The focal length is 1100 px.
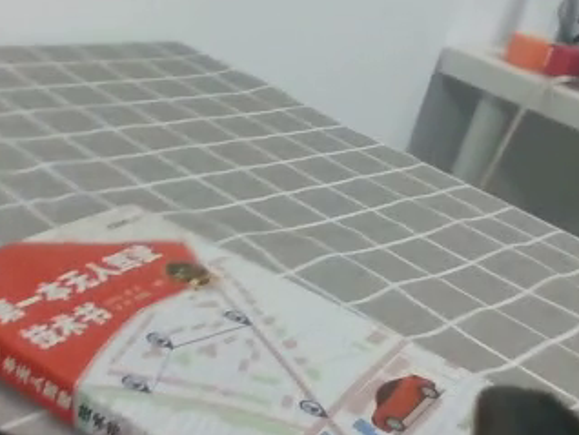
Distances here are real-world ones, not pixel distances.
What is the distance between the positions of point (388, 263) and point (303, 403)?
215mm

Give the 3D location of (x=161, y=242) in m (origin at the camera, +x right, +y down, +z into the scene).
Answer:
(-0.065, 0.013, 0.558)

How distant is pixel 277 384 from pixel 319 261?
17.6cm

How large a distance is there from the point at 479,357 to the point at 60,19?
0.457m

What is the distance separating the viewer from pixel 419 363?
1.721 feet

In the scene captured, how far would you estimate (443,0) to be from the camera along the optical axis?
1278mm

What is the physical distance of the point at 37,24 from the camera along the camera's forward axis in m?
0.848

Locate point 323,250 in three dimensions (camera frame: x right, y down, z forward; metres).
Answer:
(0.020, 0.019, 0.650)

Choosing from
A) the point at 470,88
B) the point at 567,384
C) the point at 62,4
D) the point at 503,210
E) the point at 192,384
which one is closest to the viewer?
the point at 192,384

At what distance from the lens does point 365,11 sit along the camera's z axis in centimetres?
117.6

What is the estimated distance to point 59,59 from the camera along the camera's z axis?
833mm

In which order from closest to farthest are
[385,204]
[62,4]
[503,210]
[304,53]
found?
[385,204] → [503,210] → [62,4] → [304,53]

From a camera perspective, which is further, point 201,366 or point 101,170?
point 101,170

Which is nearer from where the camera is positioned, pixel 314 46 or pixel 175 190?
pixel 175 190

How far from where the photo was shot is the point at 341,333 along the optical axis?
52.7 cm

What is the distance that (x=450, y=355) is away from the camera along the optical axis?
22.58 inches

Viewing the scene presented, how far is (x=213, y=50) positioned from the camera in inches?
40.03

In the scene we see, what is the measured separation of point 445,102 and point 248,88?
53.5 centimetres

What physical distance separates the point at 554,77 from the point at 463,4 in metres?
0.145

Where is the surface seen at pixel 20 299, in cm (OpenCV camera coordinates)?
(-11.5, 3.5, 46.4)

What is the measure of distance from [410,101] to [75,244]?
852mm

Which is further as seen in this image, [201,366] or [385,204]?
[385,204]

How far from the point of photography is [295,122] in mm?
860
